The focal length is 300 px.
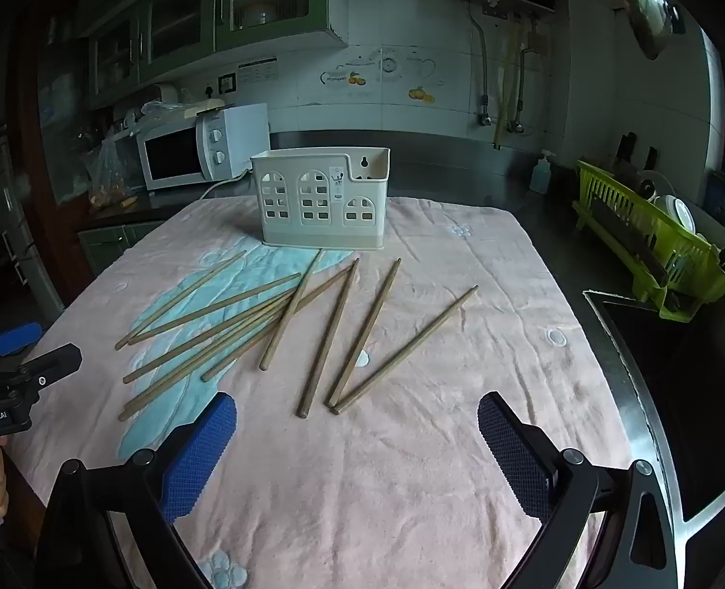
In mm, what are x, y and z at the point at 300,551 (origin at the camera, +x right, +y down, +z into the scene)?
(-39, 163, 135)

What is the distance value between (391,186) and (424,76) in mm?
555

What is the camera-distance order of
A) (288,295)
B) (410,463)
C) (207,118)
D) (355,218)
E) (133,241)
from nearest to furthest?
(410,463) → (288,295) → (355,218) → (207,118) → (133,241)

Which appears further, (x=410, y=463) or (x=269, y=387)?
(x=269, y=387)

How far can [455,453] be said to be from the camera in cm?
19.5

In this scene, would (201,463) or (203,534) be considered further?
(203,534)

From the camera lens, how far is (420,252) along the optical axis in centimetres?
43.4

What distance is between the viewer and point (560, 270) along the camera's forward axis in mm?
443

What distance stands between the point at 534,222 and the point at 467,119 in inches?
22.92

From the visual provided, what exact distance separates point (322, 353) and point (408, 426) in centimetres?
10.5

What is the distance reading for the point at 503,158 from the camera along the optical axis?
985mm

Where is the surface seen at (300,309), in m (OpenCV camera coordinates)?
(-0.069, 0.017, 0.327)

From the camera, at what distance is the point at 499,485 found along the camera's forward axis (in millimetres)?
169

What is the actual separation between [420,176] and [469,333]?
0.705m

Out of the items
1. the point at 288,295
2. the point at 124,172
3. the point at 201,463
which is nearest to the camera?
the point at 201,463

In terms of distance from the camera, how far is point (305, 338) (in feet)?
0.960

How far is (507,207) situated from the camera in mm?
694

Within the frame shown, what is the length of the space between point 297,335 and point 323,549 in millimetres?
204

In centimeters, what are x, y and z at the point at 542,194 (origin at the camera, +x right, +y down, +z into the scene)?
(62.7, -35.5, 86.3)

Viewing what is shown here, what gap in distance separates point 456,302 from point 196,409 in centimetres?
29.7

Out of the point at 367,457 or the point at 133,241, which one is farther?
the point at 133,241

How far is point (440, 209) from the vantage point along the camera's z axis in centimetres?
58.3

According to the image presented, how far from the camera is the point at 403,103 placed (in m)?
0.948
